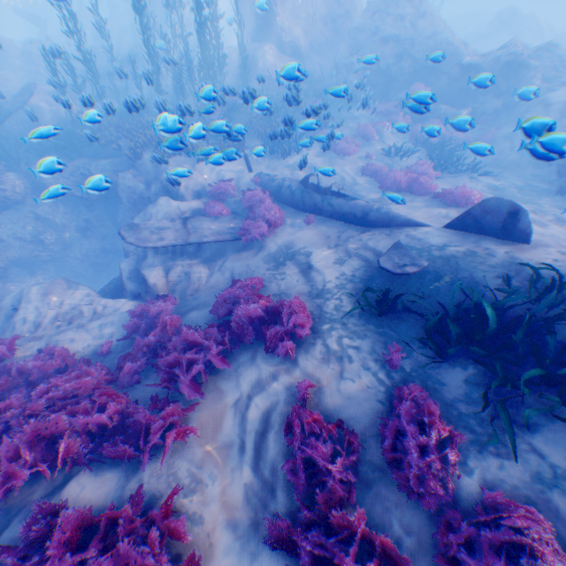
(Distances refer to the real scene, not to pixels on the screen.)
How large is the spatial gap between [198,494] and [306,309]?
3764 millimetres

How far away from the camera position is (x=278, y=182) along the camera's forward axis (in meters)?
11.9

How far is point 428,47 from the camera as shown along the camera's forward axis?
16.7 m

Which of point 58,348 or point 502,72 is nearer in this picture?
point 58,348

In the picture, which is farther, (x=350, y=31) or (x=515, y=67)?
(x=350, y=31)

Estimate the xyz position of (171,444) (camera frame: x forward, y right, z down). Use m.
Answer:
(4.27, -1.69, 2.43)

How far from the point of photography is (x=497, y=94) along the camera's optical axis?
15695 mm

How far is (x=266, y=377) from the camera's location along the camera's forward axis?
5176mm

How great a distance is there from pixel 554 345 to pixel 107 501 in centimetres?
672

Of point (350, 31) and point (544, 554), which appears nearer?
point (544, 554)

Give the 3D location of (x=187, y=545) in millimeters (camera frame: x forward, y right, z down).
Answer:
(3518, -1193, 3259)

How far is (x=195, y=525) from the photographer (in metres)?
3.67

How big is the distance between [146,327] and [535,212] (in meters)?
12.8

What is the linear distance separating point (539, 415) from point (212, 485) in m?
4.62

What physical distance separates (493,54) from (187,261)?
65.4ft

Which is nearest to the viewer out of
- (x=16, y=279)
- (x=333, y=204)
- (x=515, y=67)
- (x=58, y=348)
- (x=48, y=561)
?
(x=48, y=561)

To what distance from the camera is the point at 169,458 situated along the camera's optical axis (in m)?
4.41

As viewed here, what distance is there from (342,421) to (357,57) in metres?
22.4

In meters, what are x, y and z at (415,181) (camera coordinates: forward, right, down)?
(11.68, 5.46, -4.18)

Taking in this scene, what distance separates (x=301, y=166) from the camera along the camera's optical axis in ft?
33.1

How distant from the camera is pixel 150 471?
168 inches

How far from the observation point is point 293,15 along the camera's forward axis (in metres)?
19.4

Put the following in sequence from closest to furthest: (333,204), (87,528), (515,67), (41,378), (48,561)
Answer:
(48,561) < (87,528) < (41,378) < (333,204) < (515,67)
